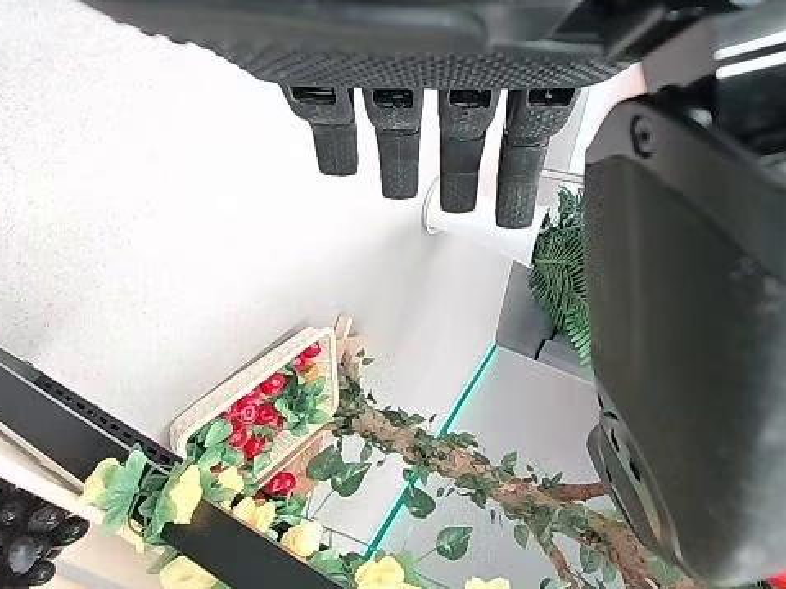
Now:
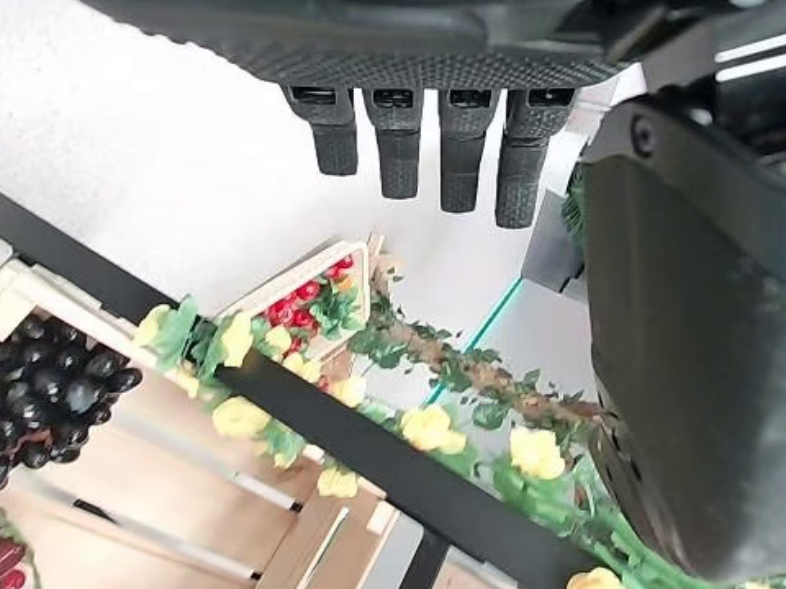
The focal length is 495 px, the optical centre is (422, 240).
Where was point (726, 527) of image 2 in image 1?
on the gripper
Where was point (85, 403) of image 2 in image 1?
[28, 562]
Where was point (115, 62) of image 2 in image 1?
[76, 175]
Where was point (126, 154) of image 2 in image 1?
[84, 262]
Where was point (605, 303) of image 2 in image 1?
on the gripper
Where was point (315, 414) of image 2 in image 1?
[267, 572]
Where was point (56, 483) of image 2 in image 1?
out of view
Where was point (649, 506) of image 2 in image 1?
on the gripper
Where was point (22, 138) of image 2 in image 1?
out of view
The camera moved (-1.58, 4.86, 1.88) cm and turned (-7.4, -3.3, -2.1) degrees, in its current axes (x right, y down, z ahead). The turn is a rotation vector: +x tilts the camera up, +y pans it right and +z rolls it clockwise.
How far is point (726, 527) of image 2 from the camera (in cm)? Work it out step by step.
Same point in image 1: it moves with the camera, so can't triangulate
Depth by eye ≈ 6.6 cm
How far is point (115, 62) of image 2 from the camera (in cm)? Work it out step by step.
Same point in image 1: (76, 175)
Lens distortion: small
Corrected for the turn = (76, 175) rotated by (7.4, 3.3, 2.1) degrees = (112, 100)
Disparity in y = 100 - 62 = 38 px
Pixels from centre = 100 - 240 = -140 px
Depth = (focal length · move down - pixels from centre · move ahead) / disparity = (495 · 4.86 - (-140) · 1.88) / 38 = (2405.7 - (-263.2)) / 38 = 2668.9 / 38 = 70.2 cm
